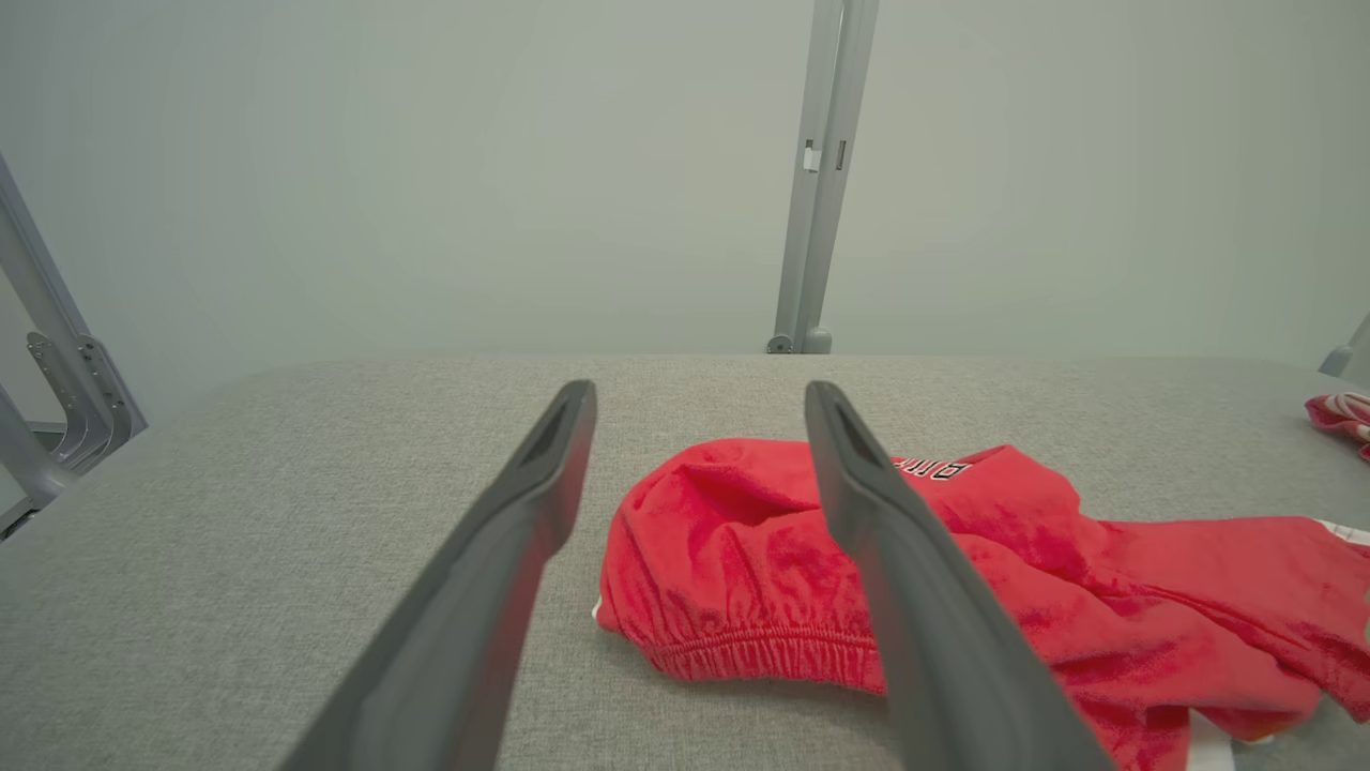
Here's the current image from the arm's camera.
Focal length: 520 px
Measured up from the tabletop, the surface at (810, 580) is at 4 centimetres.
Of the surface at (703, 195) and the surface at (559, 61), the surface at (703, 195) is lower.
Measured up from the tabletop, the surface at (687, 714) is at 0 centimetres.
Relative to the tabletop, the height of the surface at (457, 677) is 15 centimetres.
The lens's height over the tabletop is 21 centimetres.
